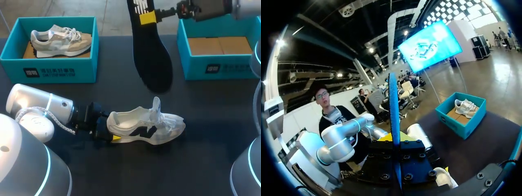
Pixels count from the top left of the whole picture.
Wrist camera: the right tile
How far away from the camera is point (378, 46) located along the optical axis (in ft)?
17.193

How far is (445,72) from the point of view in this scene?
4591 millimetres

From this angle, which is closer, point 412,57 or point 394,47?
point 412,57

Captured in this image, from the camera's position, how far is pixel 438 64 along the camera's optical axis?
21.666 feet

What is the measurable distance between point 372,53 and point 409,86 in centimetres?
458.0

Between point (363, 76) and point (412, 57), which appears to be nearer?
point (412, 57)

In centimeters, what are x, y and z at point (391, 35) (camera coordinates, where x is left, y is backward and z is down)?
(36.0, -440.3, -417.4)

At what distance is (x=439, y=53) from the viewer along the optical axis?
45.34 inches

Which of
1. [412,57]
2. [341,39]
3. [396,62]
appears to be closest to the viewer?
[412,57]

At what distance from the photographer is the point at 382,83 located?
6.707 metres

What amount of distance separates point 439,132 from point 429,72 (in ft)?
21.880

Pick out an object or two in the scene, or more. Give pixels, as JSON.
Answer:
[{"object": "insole", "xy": [394, 114]}]

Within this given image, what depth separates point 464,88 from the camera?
215.8 centimetres

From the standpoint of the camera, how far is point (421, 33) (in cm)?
109.9

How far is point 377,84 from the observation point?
669.2 centimetres

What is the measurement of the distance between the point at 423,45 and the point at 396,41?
550.2 cm

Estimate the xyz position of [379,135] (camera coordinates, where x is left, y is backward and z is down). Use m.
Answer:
(0.131, -0.602, 0.267)

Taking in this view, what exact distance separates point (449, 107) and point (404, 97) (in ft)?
7.781
